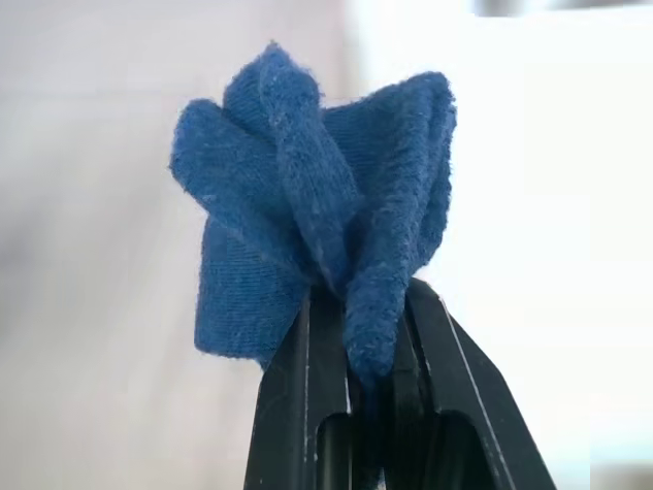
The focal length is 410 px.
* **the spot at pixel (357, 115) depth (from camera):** 9.6 centimetres
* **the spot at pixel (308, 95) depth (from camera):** 8.1 centimetres
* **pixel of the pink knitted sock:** no pink knitted sock in view
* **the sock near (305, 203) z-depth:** 7.6 centimetres
